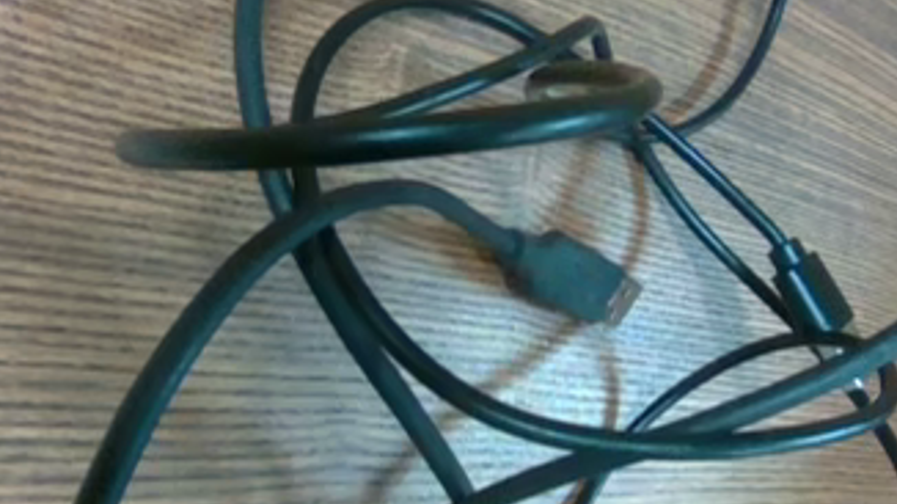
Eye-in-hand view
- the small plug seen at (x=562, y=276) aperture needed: 0.6 in
